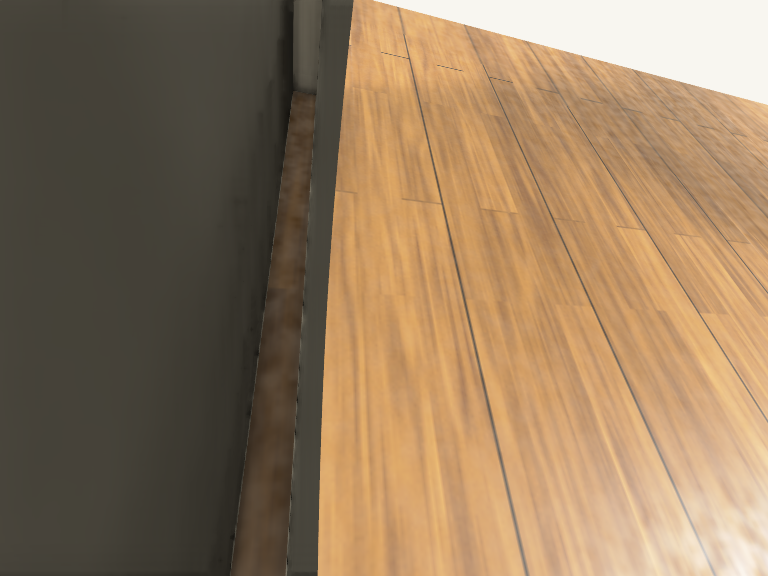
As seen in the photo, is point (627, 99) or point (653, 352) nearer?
point (653, 352)

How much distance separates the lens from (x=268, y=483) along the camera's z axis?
21.54 inches

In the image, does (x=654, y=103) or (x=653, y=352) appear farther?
(x=654, y=103)

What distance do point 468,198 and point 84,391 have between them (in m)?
1.06

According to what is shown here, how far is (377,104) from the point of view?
1.23 meters

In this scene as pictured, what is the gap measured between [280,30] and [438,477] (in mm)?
926

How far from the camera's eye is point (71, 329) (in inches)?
4.66

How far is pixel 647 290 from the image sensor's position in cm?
102.3

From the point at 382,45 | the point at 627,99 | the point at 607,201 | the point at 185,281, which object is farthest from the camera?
the point at 627,99

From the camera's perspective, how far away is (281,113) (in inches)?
31.99

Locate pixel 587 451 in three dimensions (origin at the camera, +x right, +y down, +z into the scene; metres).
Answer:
(0.426, 0.342, 0.703)

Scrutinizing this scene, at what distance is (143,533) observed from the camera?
0.615 ft

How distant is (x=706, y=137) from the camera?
1.81 metres

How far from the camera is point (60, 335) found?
113 mm

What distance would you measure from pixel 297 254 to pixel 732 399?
1.17 meters

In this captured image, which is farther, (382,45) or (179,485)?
(382,45)

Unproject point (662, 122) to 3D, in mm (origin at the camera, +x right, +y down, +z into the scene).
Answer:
(1476, -877, 1780)

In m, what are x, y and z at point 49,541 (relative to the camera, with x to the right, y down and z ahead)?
(-0.114, 0.086, 0.114)

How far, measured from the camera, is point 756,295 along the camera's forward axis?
1.14 m

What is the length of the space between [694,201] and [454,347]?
138.6cm

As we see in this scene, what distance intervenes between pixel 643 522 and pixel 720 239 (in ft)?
3.90

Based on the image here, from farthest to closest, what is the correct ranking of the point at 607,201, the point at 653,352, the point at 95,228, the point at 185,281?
the point at 607,201 → the point at 653,352 → the point at 185,281 → the point at 95,228

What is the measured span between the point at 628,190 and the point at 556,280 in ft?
2.28
